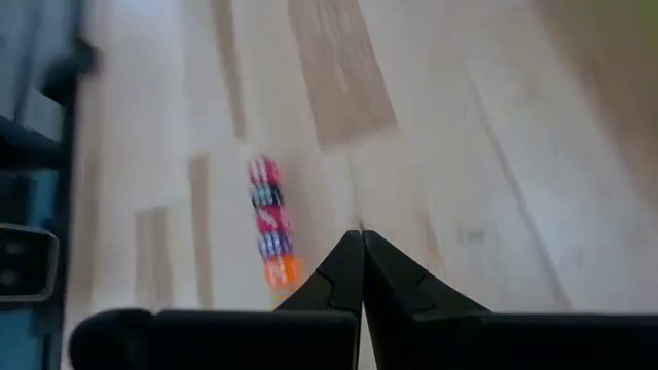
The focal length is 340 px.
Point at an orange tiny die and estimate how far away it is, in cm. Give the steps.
Location: (282, 265)
Opposite edges: (282, 256), (284, 287)
Apparent span = √((284 - 282)² + (287 - 256)²) = 31 px
Real span ≈ 1.5 cm
Depth = focal length · real span / apparent span = 340 · 1.5 / 31 = 16.5 cm
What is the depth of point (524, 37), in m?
0.178
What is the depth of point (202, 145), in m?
0.222
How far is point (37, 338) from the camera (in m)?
0.208
